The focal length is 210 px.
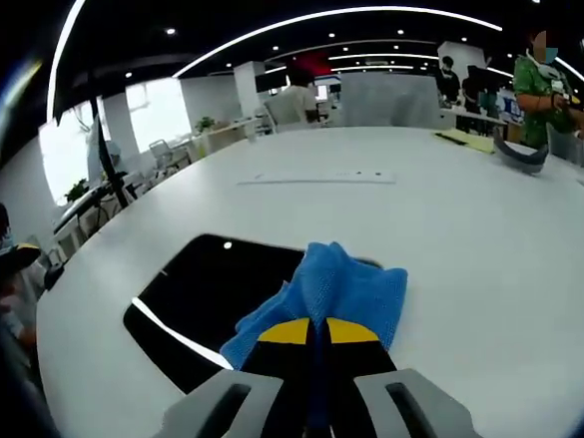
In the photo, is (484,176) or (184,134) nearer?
(484,176)

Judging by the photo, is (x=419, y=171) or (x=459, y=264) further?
(x=419, y=171)

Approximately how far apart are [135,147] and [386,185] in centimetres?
493.3

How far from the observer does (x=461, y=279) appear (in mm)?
126

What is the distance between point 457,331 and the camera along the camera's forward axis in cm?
9.3

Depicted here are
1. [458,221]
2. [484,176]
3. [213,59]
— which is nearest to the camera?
[458,221]

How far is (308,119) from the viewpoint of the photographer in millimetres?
1663

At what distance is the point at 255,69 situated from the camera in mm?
4764

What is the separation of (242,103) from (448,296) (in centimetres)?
639.2

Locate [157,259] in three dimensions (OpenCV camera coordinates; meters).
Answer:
(-0.184, 0.053, 0.240)

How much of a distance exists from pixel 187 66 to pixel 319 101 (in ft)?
11.828

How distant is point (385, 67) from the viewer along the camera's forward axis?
4674mm

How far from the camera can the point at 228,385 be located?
0.162 ft

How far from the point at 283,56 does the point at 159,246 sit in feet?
21.888

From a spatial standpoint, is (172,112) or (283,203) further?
(172,112)

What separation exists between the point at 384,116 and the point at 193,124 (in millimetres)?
5113

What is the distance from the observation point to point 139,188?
11.115 feet

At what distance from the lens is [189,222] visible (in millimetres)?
313

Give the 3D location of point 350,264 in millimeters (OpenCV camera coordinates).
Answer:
(41, 32, 139)

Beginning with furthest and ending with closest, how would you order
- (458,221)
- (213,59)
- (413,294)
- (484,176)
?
(213,59)
(484,176)
(458,221)
(413,294)

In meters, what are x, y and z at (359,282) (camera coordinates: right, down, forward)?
(0.043, 0.041, 0.126)

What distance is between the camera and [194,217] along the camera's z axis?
327 mm

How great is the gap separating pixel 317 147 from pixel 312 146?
25 mm
